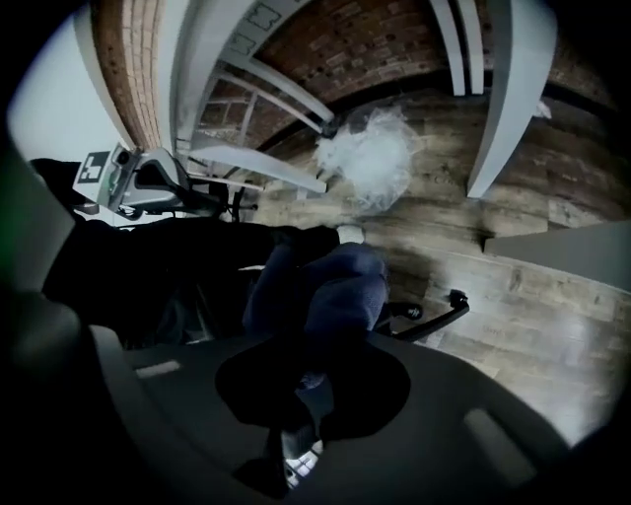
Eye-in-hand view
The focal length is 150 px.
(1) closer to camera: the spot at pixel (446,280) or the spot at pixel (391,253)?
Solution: the spot at pixel (446,280)
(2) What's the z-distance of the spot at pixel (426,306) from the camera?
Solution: roughly 51.8cm
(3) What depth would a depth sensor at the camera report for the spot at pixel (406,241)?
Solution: roughly 57.4cm
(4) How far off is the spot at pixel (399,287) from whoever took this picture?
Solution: roughly 59.9cm
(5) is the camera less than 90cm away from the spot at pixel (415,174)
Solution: yes
